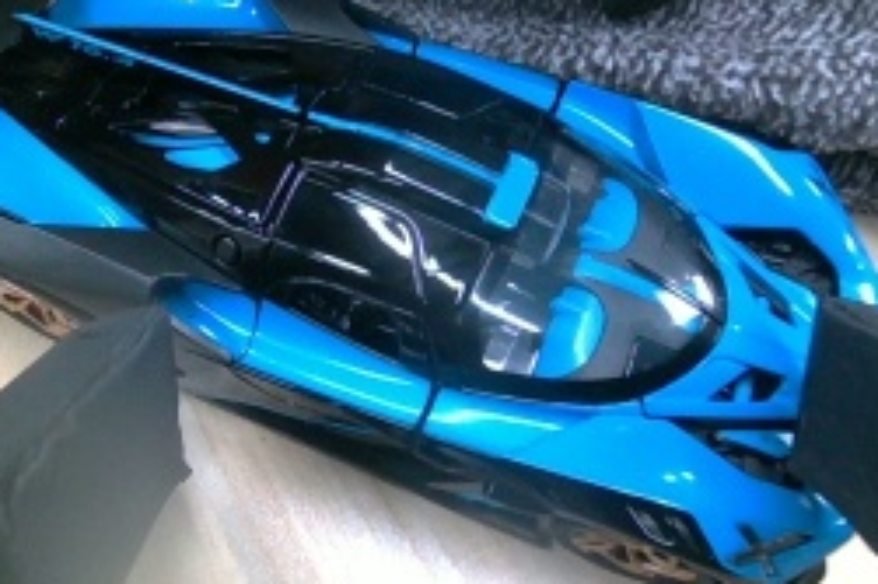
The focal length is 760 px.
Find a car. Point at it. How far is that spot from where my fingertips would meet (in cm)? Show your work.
Where the fingertips would meet: pixel (478, 355), depth: about 11.2 cm
Car: pixel (484, 267), depth: about 9.6 cm
Forward = object depth - fingertip depth = 9.6 - 11.2 = -1.6 cm
Right of the fingertips: about -0.1 cm
Down from the fingertips: about -1.2 cm
Distance = sqrt(forward^2 + right^2 + down^2) = sqrt((-1.6)^2 + (-0.1)^2 + (-1.2)^2) = 2.0 cm
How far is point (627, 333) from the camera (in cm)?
9.7
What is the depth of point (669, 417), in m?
0.094
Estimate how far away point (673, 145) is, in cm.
11.1
